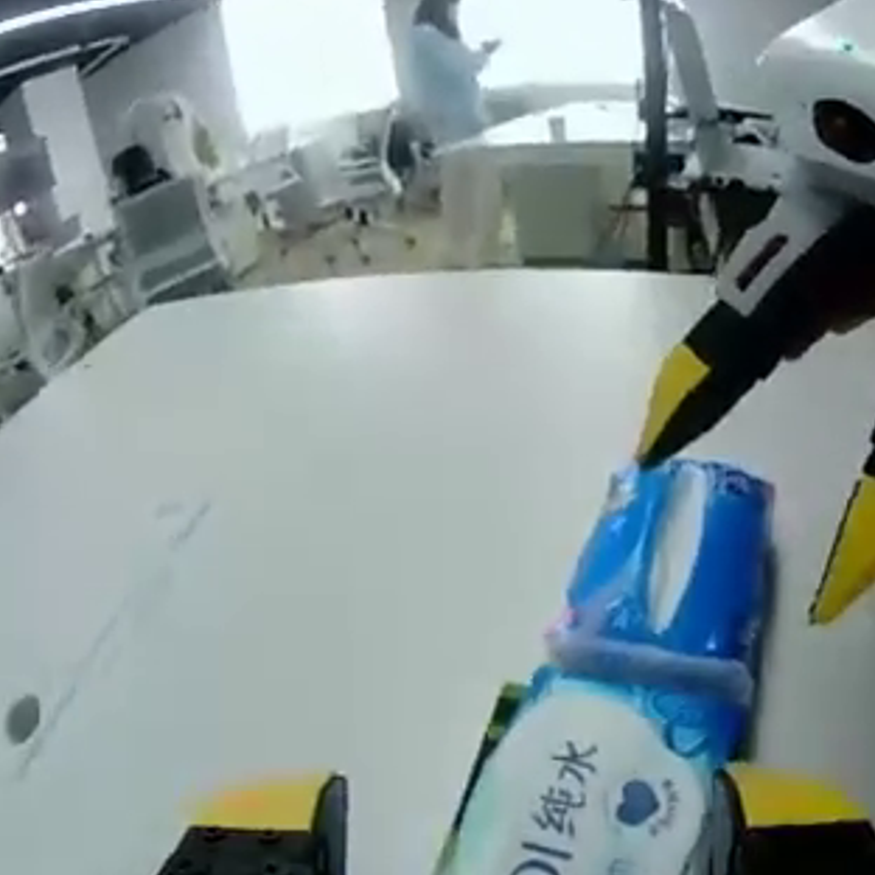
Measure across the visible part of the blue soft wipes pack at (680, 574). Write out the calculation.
Physical size ≈ 8.9 cm
Endpoints: (582, 556), (767, 590)
Size in the image = sqrt((767 - 582)^2 + (590 - 556)^2) = 188 px
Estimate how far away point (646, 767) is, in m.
0.183
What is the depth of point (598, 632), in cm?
24.2
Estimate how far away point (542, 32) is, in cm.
299.0
